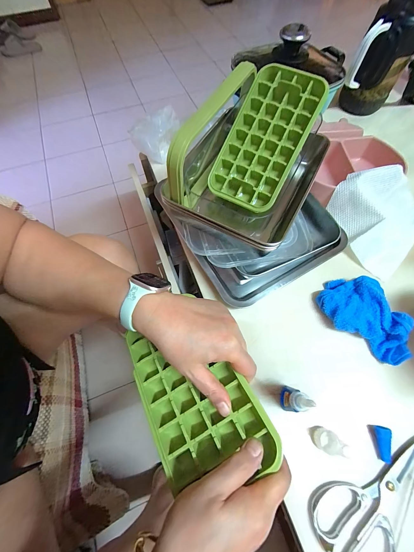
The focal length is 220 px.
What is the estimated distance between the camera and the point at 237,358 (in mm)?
231

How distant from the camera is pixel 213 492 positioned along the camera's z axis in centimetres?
18.2

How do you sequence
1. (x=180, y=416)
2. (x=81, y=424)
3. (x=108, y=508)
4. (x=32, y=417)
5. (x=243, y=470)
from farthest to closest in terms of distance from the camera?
(x=81, y=424) → (x=108, y=508) → (x=32, y=417) → (x=180, y=416) → (x=243, y=470)

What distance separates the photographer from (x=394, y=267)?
0.418 meters

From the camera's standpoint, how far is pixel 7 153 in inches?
53.33

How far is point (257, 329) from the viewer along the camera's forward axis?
36.6 cm

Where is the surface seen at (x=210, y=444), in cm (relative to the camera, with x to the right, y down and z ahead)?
(0.4, 18.2, 24.2)

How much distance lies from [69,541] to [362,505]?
51.9 cm

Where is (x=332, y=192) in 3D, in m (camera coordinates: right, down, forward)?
(0.248, -0.165, 0.441)

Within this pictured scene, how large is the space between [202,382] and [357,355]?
0.891 ft

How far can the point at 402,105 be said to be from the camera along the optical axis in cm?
64.3

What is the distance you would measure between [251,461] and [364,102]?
825 millimetres

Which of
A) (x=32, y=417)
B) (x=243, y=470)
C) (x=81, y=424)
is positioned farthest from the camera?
(x=81, y=424)

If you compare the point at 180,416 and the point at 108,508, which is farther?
the point at 108,508

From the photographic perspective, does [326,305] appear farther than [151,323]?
Yes

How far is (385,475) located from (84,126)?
1778mm

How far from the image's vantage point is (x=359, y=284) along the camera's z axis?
360 mm

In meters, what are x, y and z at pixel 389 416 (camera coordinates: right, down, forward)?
(0.259, 0.199, 0.318)

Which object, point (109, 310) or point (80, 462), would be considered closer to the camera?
point (109, 310)

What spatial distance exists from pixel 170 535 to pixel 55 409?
433mm

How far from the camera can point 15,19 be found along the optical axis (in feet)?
5.251

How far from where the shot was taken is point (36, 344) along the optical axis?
1.216ft

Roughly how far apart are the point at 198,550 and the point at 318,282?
1.184ft
